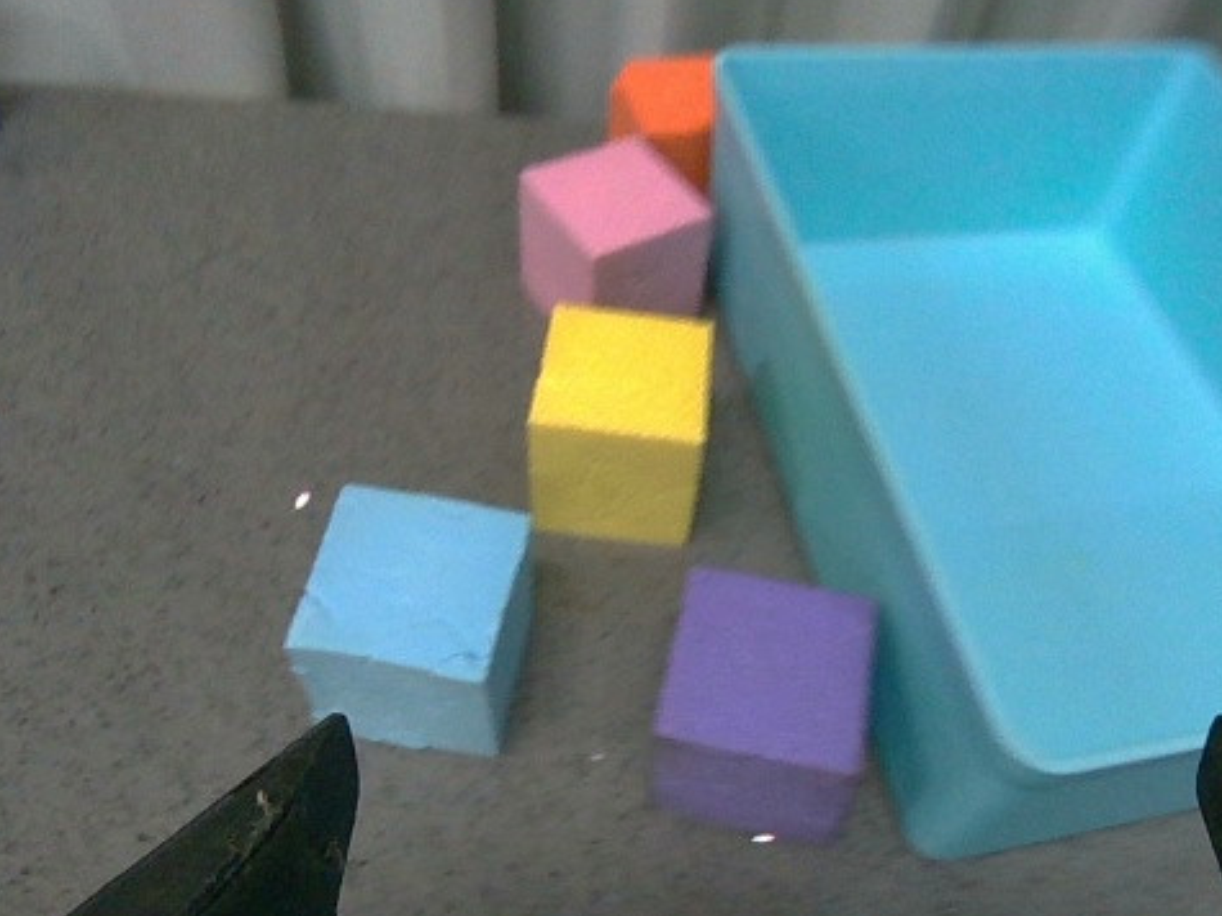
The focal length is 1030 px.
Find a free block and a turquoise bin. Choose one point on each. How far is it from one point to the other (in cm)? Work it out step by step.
Free block: at (412, 611), depth ≈ 29.8 cm
Turquoise bin: at (1140, 436), depth ≈ 45.5 cm
Difference across the image ≈ 29.1 cm
Depth difference = 45.5 − 29.8 = 15.7 cm
Straight-line distance = √(difference across the image² + depth difference²) = √(29.1² + 15.7²) = 33.1 cm
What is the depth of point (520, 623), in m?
0.338
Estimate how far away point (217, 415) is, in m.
0.414
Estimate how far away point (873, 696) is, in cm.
33.8
